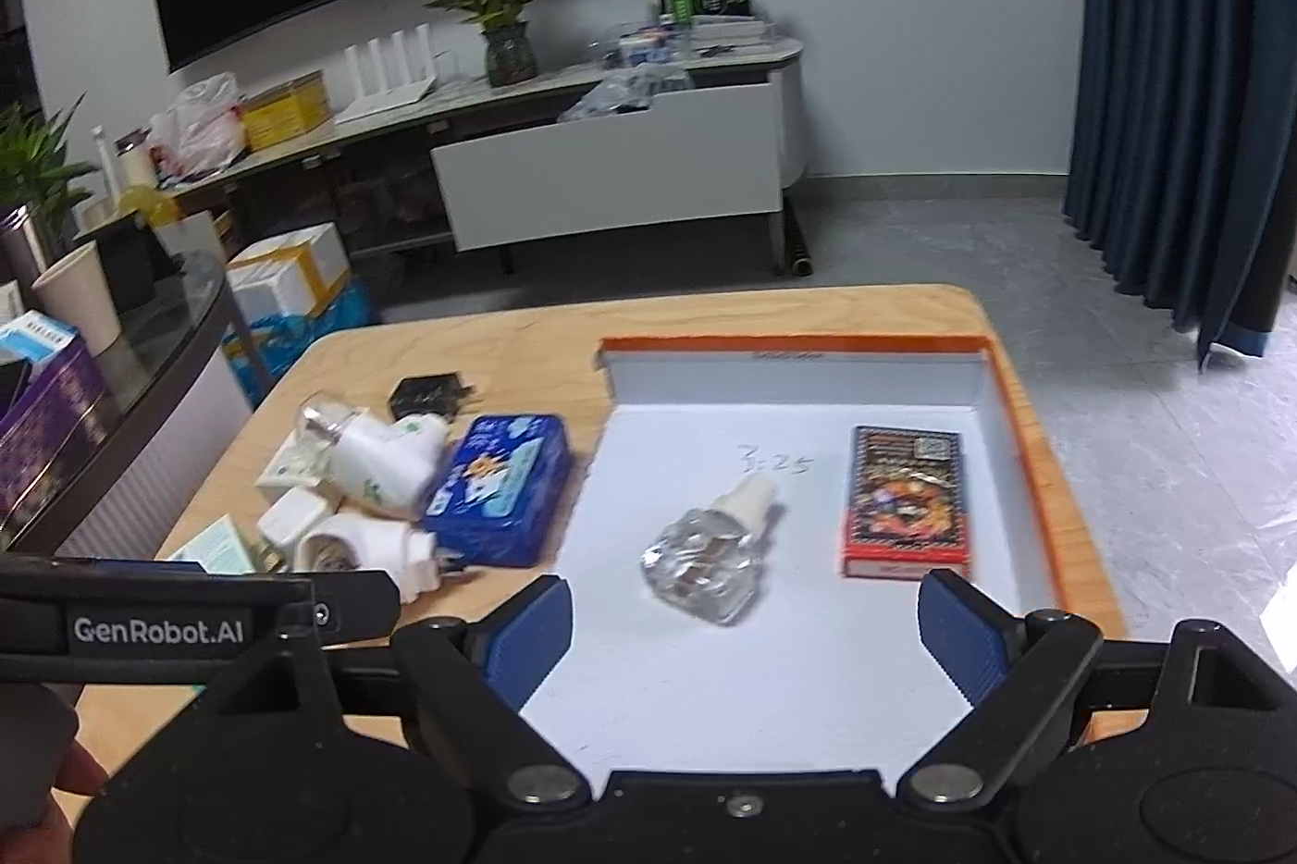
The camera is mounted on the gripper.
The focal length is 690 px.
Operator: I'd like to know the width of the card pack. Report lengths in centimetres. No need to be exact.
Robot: 6cm
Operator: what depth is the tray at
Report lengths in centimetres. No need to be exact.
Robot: 28cm
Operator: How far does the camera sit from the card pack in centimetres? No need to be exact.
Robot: 31cm
